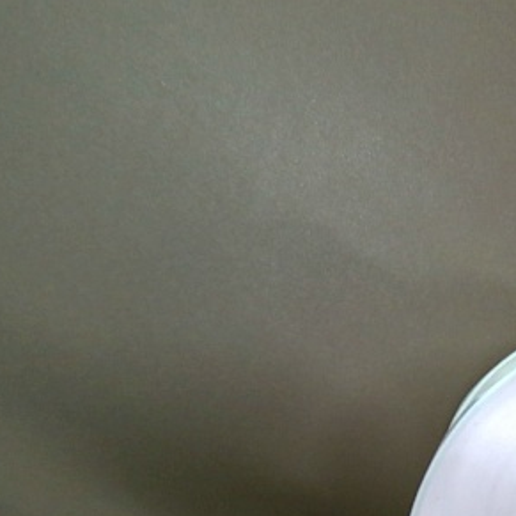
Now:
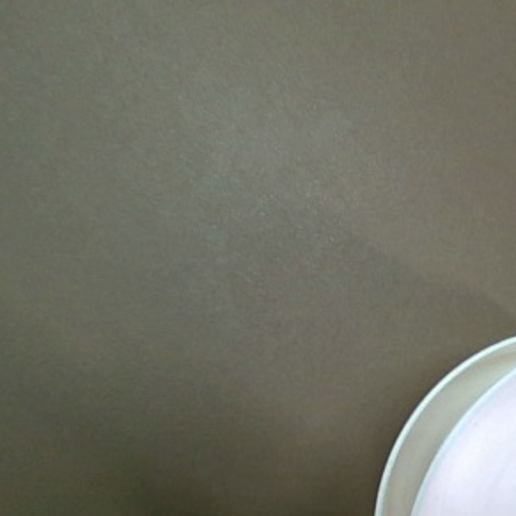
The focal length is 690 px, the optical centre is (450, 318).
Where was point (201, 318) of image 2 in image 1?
[254, 331]
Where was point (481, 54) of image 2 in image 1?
[501, 53]
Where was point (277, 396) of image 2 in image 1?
[330, 399]
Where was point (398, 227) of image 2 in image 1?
[432, 231]
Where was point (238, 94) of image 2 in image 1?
[271, 117]
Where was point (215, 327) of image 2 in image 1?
[268, 339]
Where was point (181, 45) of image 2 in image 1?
[214, 74]
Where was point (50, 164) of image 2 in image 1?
[105, 199]
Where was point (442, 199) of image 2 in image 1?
[472, 200]
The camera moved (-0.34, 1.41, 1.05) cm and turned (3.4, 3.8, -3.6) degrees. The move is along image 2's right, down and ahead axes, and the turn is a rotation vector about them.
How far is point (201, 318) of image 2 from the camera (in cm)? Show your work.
In image 1: (254, 331)
Lens distortion: small
Without the rotation = (254, 331) rotated by (-3.4, -3.8, 3.6) degrees = (201, 359)
Disparity in y = 359 - 318 = 41 px
Pixels from centre = 359 - 318 = 41 px
Depth = (focal length · move down - pixels from centre · move ahead) / disparity = (690 · 1.41 - 41 · 1.05) / 41 = (972.9 - 43.05) / 41 = 929.85 / 41 = 22.7 cm
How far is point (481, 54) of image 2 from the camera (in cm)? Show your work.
In image 1: (501, 53)
Lens distortion: small
Without the rotation = (501, 53) rotated by (-3.4, -3.8, 3.6) degrees = (469, 102)
Disparity in y = 102 - 54 = 48 px
Pixels from centre = 102 - 318 = -216 px
Depth = (focal length · move down - pixels from centre · move ahead) / disparity = (690 · 1.41 - (-216) · 1.05) / 48 = (972.9 - (-226.8)) / 48 = 1199.7 / 48 = 25.0 cm
